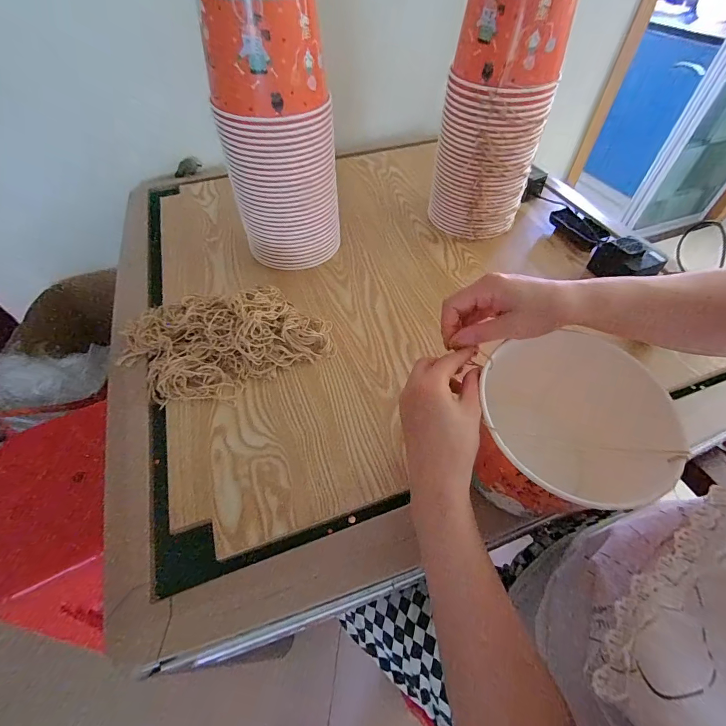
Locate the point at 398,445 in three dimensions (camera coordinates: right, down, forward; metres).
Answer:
(0.042, 0.097, 0.426)

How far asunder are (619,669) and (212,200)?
90.1 cm

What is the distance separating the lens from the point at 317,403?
462 mm

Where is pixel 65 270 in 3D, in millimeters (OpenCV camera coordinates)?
(-850, -266, 1034)

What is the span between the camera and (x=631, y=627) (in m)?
0.225

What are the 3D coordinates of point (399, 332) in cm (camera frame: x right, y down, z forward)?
(5.4, -4.5, 54.0)

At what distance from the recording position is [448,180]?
0.608 meters

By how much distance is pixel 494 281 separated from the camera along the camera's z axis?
12.55 inches

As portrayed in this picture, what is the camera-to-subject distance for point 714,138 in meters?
1.742

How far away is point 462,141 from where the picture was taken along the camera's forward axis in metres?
0.559

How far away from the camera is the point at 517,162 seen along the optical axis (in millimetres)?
576

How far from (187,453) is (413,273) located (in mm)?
439

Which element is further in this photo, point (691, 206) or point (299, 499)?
point (691, 206)

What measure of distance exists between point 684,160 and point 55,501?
2.751 m

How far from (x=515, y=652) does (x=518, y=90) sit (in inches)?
25.39

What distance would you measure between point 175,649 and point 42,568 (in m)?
0.363

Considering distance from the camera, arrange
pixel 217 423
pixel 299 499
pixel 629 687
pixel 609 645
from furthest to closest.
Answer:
pixel 217 423 → pixel 299 499 → pixel 609 645 → pixel 629 687

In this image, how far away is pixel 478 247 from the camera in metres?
0.670

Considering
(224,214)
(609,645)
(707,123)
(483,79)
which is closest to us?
(609,645)

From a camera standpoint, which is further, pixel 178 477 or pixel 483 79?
pixel 483 79

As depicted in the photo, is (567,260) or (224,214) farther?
(224,214)

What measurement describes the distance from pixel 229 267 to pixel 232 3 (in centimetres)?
34.2

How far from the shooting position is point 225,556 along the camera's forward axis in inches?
13.89
